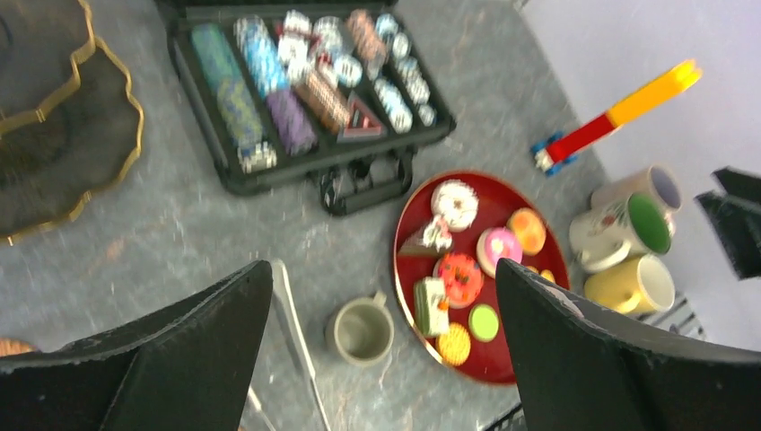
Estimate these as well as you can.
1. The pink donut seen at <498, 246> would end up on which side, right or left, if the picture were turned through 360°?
Right
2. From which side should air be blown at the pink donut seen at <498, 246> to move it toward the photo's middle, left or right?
Right
